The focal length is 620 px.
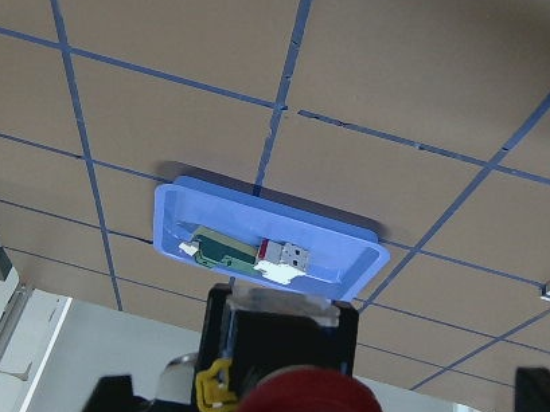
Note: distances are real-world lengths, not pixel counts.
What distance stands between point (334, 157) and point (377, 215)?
0.137m

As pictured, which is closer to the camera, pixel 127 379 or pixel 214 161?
pixel 127 379

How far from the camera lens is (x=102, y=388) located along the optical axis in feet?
0.457

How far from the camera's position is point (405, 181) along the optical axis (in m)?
0.737

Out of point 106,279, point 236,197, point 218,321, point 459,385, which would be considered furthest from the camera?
point 459,385

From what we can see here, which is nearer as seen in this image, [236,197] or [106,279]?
[236,197]

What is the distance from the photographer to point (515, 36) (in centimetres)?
50.8

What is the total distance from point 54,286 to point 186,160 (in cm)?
79.3

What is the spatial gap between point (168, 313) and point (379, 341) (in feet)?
1.570

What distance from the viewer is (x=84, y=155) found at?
2.821 feet

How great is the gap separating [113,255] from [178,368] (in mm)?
1011

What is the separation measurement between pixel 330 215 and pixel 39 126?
0.405 meters

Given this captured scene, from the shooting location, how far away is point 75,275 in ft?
4.417

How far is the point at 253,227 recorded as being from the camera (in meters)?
0.935

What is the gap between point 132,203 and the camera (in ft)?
3.159

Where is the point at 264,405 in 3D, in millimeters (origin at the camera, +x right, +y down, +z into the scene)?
(-2, 44, 143)

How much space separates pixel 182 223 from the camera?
0.983m

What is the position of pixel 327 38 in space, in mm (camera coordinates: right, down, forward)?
(48, -153, 558)

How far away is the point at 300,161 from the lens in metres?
0.750

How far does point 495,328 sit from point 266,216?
18.56 inches

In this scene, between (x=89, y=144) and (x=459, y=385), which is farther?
(x=459, y=385)

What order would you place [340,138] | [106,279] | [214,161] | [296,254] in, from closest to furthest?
[340,138] → [214,161] → [296,254] → [106,279]

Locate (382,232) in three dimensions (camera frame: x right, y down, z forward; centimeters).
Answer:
(14.9, 3.7, 86.5)
